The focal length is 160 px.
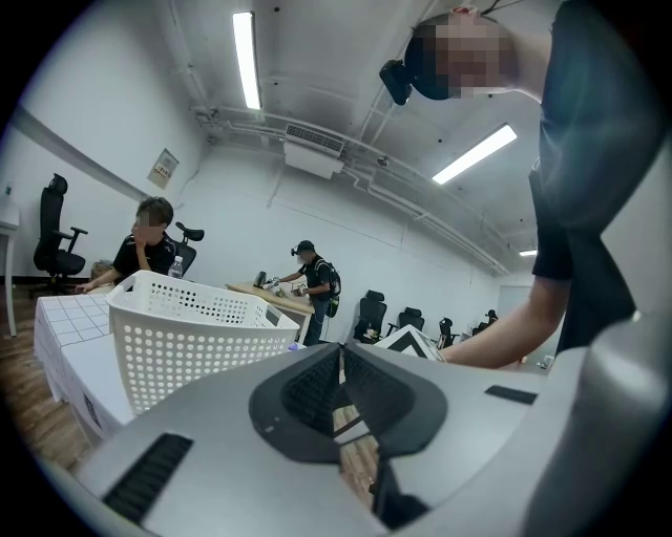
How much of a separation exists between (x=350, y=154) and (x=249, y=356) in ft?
10.276

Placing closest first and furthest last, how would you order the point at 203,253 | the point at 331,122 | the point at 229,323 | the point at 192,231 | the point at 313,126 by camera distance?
the point at 229,323
the point at 192,231
the point at 313,126
the point at 331,122
the point at 203,253

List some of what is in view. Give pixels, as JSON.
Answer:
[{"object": "basket", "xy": [179, 335]}]

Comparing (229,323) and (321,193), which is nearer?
(229,323)

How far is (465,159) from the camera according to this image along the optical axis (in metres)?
1.392

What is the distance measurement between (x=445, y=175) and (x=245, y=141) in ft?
12.407

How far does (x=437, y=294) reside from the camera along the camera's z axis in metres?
3.272

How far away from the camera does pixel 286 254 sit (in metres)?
2.719

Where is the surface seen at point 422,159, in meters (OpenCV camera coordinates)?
(1.528, -1.937, 2.318)

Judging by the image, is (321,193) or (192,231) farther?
(321,193)

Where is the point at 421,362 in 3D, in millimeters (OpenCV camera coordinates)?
(44, 49, 69)

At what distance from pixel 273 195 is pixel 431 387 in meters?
3.245

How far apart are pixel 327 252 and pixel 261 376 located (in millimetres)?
2819

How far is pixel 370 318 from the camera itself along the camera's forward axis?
8.828 feet

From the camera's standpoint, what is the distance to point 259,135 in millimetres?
2293

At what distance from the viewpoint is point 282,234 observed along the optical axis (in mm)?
2718

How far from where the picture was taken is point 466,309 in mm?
3451

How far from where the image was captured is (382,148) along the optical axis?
7.796ft
